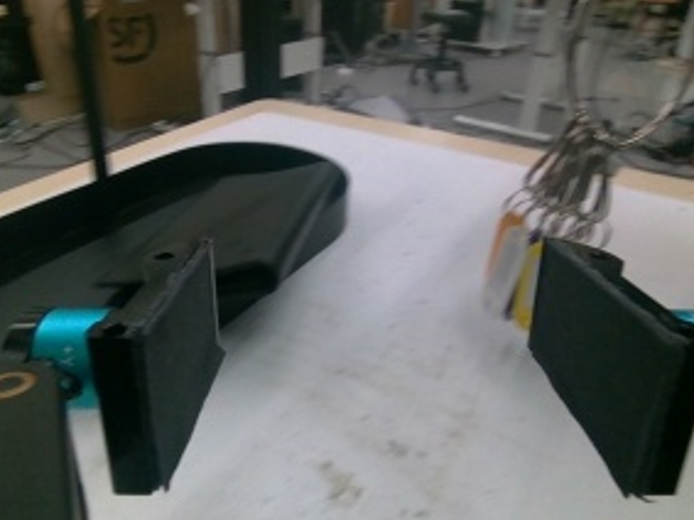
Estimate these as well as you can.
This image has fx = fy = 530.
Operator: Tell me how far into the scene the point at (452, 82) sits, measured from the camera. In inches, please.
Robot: 139.5 inches
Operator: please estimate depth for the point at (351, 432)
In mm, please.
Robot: 230 millimetres
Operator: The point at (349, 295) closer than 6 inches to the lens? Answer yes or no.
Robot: no
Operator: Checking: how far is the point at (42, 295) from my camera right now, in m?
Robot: 0.300 metres
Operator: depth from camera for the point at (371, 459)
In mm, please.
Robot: 218 millimetres
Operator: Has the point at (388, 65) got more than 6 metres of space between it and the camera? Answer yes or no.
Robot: no
